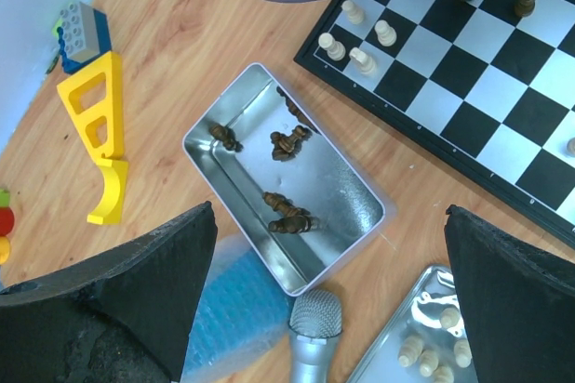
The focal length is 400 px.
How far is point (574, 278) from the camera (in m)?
0.08
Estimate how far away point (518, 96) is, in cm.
32.0
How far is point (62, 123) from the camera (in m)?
0.52
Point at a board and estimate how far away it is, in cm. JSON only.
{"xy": [492, 85], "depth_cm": 32.7}
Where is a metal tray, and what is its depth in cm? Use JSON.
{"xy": [316, 179], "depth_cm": 39.4}
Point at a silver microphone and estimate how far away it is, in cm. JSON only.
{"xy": [316, 314], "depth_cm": 34.3}
